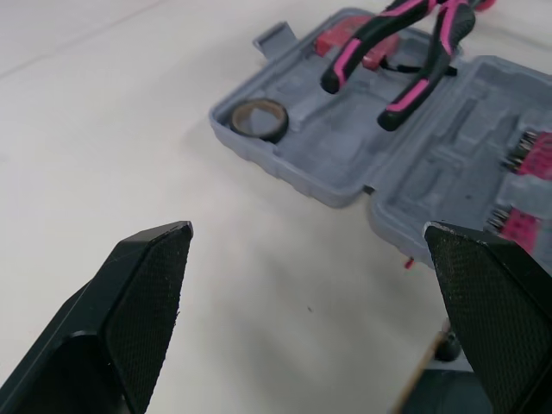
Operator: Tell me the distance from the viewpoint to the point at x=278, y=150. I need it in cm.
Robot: 23.7 cm
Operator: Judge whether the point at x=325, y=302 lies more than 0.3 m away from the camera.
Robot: no
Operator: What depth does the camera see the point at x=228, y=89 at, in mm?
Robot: 285 mm
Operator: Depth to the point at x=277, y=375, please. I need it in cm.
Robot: 16.2 cm
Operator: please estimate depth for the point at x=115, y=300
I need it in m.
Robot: 0.060 m
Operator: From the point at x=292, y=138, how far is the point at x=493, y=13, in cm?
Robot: 29.1 cm
